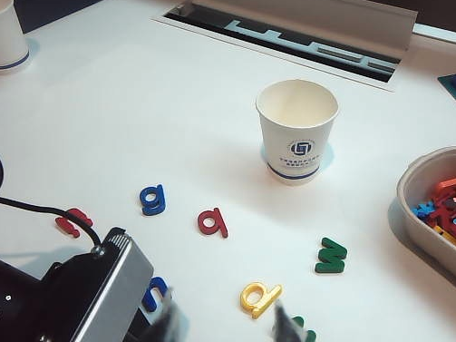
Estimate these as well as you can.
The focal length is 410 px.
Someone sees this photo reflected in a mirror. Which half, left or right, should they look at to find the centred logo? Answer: left
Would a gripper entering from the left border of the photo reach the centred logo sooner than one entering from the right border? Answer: no
